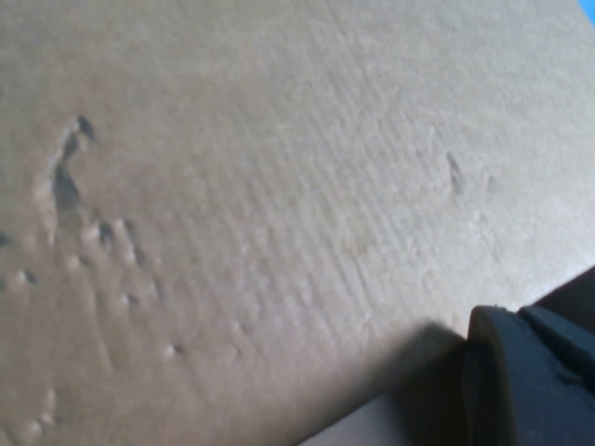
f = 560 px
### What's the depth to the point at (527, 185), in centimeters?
14.6 cm

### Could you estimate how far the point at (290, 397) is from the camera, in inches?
3.4 in

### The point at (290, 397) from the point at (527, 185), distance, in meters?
0.093 m

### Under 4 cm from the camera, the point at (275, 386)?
nope

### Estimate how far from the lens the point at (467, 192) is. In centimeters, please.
13.1 cm

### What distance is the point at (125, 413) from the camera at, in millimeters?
72 mm

